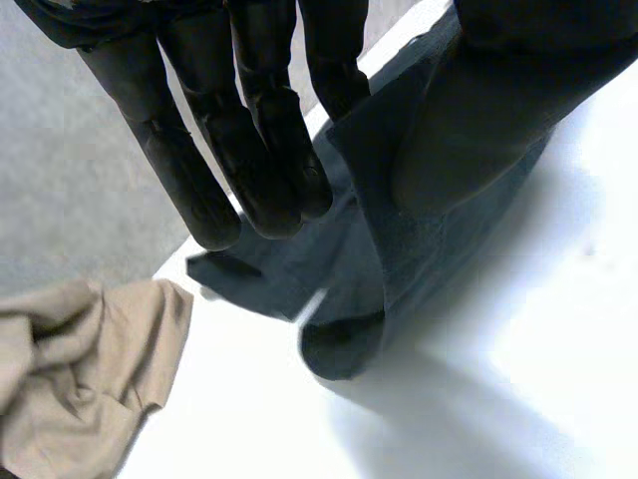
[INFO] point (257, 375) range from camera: 34 centimeters.
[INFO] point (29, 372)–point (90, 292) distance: 13 centimeters.
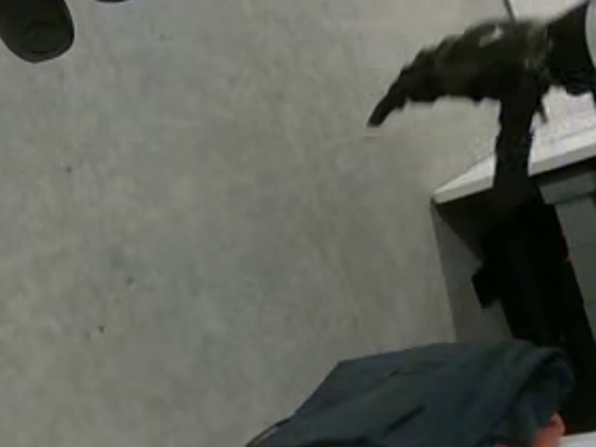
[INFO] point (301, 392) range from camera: 121 centimeters.
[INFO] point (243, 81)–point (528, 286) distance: 96 centimeters.
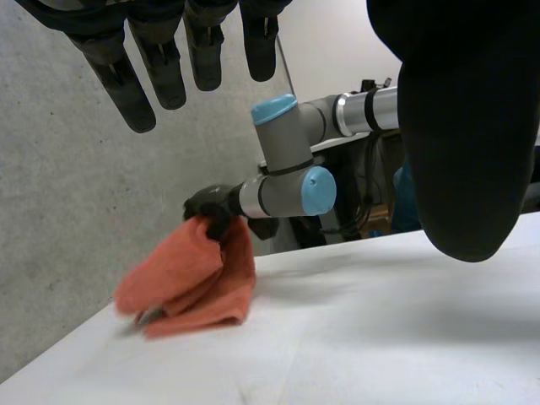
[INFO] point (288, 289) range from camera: 57 centimeters.
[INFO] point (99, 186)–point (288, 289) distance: 58 centimeters.
